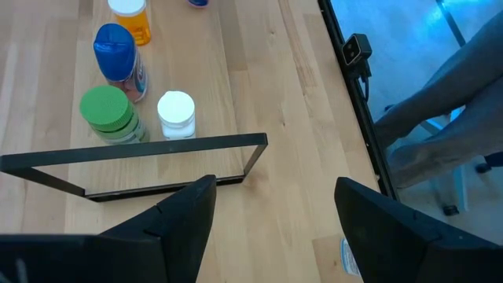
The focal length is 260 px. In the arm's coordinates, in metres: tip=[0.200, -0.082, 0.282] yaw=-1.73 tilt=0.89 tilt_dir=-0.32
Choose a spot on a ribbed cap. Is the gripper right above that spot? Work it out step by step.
Ribbed cap: pixel (107, 109)
Spot straight below the gripper: (222, 259)
Offset right in the image ≈ -0.135 m
Offset up in the image ≈ 0.116 m
Image right, in the arm's axes = (cos(yaw), sin(yaw)) = (cos(-1.73), sin(-1.73)) = (-0.159, -0.987)
Image up, in the arm's axes = (-sin(yaw), cos(yaw)) = (0.987, -0.159)
Move = offset right × image right + offset up × image up = -0.135 × (-0.159, -0.987) + 0.116 × (0.987, -0.159) = (0.136, 0.115) m
Target = tip + move = (0.200, -0.082) + (0.136, 0.115) = (0.336, 0.033) m
Distance to move = √(0.136² + 0.115²) = 0.178 m
Lined up (within 0.02 m)? 0.178 ≥ 0.02, so no
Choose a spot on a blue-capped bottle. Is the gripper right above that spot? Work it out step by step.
Blue-capped bottle: pixel (115, 50)
Spot straight below the gripper: (222, 259)
Offset right in the image ≈ -0.144 m
Offset up in the image ≈ 0.190 m
Image right, in the arm's axes = (cos(yaw), sin(yaw)) = (cos(-1.73), sin(-1.73)) = (-0.159, -0.987)
Image up, in the arm's axes = (-sin(yaw), cos(yaw)) = (0.987, -0.159)
Move = offset right × image right + offset up × image up = -0.144 × (-0.159, -0.987) + 0.190 × (0.987, -0.159) = (0.210, 0.112) m
Target = tip + move = (0.200, -0.082) + (0.210, 0.112) = (0.410, 0.030) m
Distance to move = √(0.210² + 0.112²) = 0.238 m
Lined up (within 0.02 m)? 0.238 ≥ 0.02, so no
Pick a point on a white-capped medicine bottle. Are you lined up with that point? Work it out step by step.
White-capped medicine bottle: pixel (175, 104)
Spot straight below the gripper: (222, 259)
Offset right in the image ≈ -0.073 m
Offset up in the image ≈ 0.138 m
Image right, in the arm's axes = (cos(yaw), sin(yaw)) = (cos(-1.73), sin(-1.73)) = (-0.159, -0.987)
Image up, in the arm's axes = (-sin(yaw), cos(yaw)) = (0.987, -0.159)
Move = offset right × image right + offset up × image up = -0.073 × (-0.159, -0.987) + 0.138 × (0.987, -0.159) = (0.148, 0.050) m
Target = tip + move = (0.200, -0.082) + (0.148, 0.050) = (0.348, -0.032) m
Distance to move = √(0.148² + 0.050²) = 0.156 m
Lined up (within 0.02 m)? 0.156 ≥ 0.02, so no
